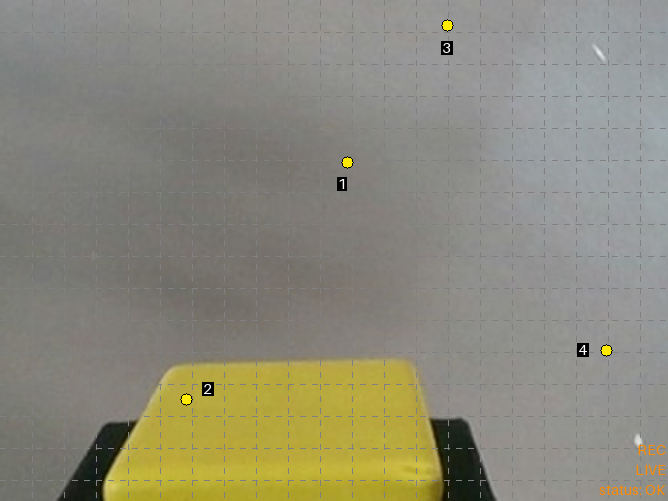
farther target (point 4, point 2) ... point 4
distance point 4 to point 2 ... 271 mm
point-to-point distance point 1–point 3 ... 76 mm
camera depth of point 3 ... 379 mm
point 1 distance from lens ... 393 mm
